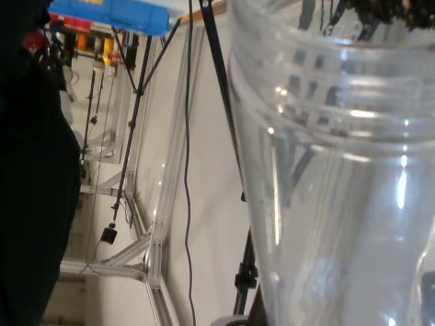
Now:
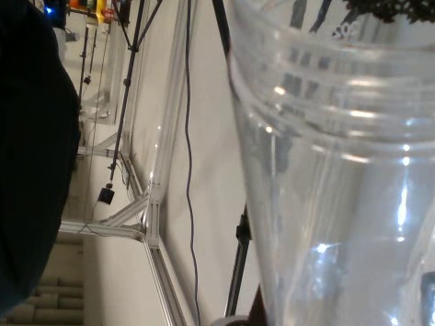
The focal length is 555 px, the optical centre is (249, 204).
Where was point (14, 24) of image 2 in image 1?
[17, 78]
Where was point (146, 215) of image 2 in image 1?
[148, 255]
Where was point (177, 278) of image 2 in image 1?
[178, 319]
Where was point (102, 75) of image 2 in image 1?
[108, 115]
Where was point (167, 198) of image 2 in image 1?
[170, 238]
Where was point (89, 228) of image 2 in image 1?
[91, 268]
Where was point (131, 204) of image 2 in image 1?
[133, 244]
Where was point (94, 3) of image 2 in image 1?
[101, 47]
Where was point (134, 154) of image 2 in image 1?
[138, 193]
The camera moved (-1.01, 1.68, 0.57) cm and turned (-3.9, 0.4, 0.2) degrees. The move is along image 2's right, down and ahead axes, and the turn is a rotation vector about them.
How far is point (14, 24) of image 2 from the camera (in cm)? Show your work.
Match in image 1: (17, 78)
Lens distortion: small
Corrected for the turn = (17, 78) rotated by (3.9, -0.4, -0.2) degrees = (8, 38)
Parallax in y = 38 - 24 = 14 px
Pixels from centre = 38 - 204 = -166 px
Depth = (focal length * move down - pixels from centre * move ahead) / parallax = (555 * 1.68 - (-166) * 0.57) / 14 = (932.4 - (-94.62)) / 14 = 1027.02 / 14 = 73.4 cm
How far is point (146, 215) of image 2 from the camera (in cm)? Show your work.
Match in image 1: (148, 255)
Lens distortion: small
Corrected for the turn = (148, 255) rotated by (3.9, -0.4, -0.2) degrees = (145, 217)
Parallax in y = 217 - 215 = 2 px, too small to triangulate
Depth ~ 358.6 cm
